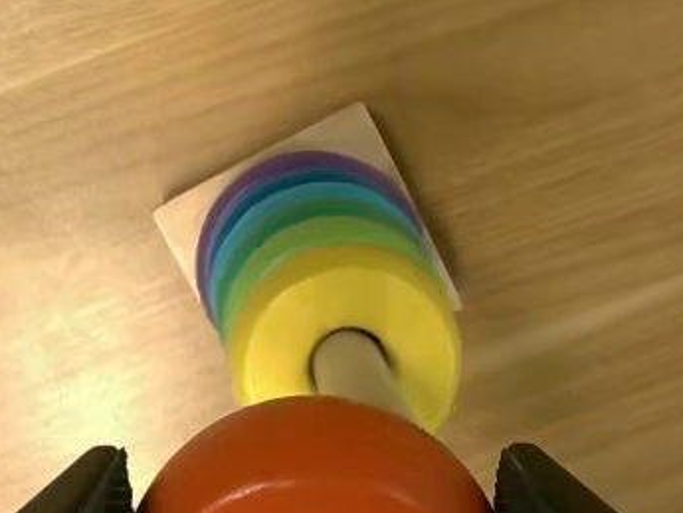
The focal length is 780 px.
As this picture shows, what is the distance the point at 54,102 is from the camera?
0.906 ft

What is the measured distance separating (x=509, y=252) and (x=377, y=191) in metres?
0.088

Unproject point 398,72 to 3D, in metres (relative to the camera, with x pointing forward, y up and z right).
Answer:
(0.287, 0.069, 0.021)

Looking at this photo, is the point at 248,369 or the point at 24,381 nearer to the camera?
the point at 248,369

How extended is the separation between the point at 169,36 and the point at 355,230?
0.138 meters

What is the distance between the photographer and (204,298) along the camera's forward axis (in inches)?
9.82

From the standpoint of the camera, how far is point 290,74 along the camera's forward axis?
0.283 metres

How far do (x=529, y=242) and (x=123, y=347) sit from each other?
162 millimetres

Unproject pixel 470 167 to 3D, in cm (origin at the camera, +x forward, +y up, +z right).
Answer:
(29.6, 3.4, 4.9)

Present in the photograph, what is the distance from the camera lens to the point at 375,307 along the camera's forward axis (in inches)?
6.38

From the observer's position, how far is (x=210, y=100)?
282 mm

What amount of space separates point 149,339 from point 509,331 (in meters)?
0.140

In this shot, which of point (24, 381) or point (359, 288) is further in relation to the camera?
point (24, 381)

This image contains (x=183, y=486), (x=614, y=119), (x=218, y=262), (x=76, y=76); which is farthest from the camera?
(x=614, y=119)

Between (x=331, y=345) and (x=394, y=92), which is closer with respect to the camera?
(x=331, y=345)

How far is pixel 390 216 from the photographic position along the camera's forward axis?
0.205 meters

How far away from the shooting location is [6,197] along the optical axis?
281 millimetres

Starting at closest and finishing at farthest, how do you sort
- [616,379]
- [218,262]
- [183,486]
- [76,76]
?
[183,486], [218,262], [76,76], [616,379]

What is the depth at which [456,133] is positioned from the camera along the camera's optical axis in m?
0.293

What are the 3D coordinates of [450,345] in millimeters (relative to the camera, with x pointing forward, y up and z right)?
(167, -19, 23)

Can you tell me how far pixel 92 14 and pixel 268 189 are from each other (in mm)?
104

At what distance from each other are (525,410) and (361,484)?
25.2 centimetres

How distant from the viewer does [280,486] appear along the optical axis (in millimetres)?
79
